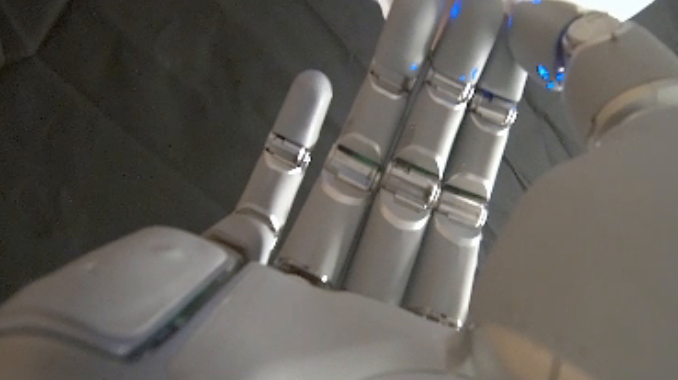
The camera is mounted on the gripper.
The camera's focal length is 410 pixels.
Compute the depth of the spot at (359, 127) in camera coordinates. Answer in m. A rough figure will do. approximately 0.12 m
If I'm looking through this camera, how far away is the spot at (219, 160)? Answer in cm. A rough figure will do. approximately 62 cm
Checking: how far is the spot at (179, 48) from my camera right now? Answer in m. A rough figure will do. approximately 0.58 m
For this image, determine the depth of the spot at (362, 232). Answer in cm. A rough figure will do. approximately 11 cm
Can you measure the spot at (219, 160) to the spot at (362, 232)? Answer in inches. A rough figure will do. approximately 21 in
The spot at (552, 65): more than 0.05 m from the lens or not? yes
